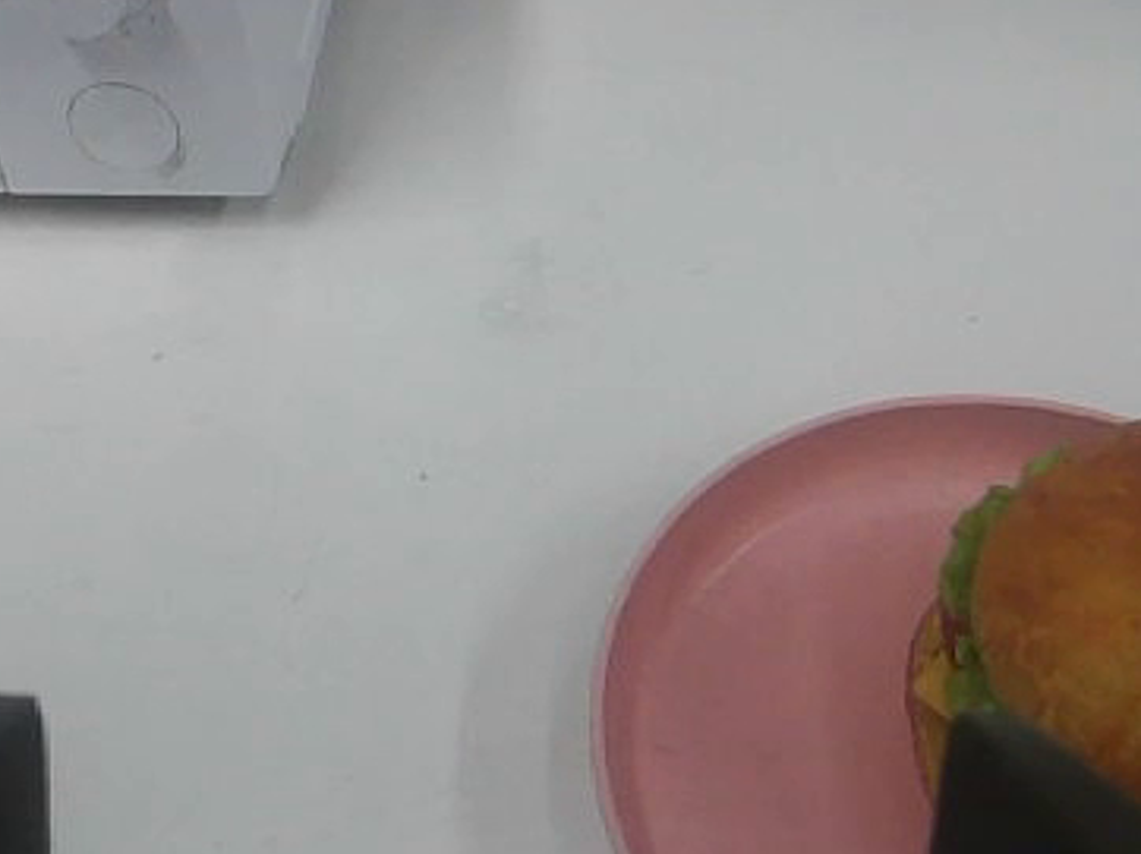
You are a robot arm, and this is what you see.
1. Which half, top or bottom, does the pink plate located at (767,811) occupy after the frame is given a three-quarter turn anticlockwise?
Bottom.
2. Is the horizontal gap from the pink plate located at (767,811) to the right edge bigger than half the image width?
No.
